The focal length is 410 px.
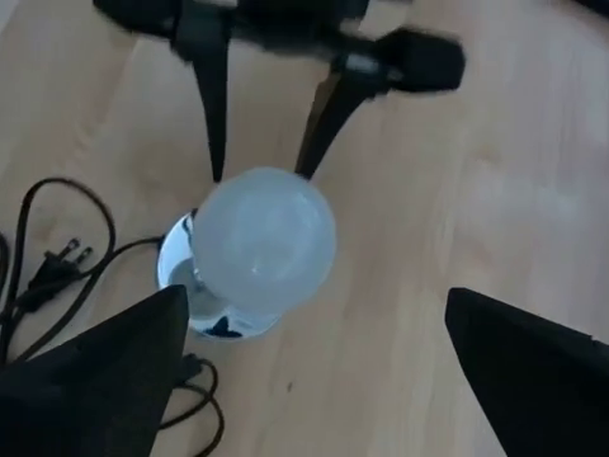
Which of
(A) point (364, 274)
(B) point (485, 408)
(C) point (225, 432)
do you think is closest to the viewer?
(B) point (485, 408)

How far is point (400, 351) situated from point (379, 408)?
4.6cm

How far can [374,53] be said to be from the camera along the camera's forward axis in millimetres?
224

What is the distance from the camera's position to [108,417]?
0.07 metres

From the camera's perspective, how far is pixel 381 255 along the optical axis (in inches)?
13.43

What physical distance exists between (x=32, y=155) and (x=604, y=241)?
1.707 ft

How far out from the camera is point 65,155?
27.5cm

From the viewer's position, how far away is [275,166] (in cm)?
32.8

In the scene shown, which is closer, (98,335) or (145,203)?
(98,335)

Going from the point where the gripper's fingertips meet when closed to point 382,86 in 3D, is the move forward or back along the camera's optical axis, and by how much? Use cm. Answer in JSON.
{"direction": "forward", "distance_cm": 11.3}

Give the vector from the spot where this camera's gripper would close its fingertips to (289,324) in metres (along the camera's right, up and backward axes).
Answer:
(-0.014, -0.051, -0.191)

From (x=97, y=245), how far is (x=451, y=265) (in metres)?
0.28

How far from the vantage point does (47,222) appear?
26.0cm

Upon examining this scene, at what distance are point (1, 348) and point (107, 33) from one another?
0.776 ft

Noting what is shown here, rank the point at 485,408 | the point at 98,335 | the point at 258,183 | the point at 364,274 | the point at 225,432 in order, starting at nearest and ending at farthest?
the point at 98,335
the point at 485,408
the point at 258,183
the point at 225,432
the point at 364,274

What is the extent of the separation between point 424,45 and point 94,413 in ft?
0.71

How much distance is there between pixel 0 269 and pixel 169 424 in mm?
144

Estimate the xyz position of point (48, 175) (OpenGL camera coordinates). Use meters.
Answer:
(-0.174, 0.036, -0.267)

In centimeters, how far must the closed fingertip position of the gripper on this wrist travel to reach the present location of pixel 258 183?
6.6

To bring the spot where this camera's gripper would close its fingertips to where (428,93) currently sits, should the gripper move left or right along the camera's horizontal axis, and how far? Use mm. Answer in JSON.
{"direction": "right", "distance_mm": 64}

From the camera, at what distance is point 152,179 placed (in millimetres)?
291

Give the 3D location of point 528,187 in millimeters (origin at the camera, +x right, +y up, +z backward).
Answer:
(218, 40, -418)

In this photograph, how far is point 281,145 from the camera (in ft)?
1.10

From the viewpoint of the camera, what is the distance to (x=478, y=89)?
0.43 meters

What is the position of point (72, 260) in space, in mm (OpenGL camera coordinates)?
(-153, -21, -260)

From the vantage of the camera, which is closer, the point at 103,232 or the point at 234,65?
the point at 103,232
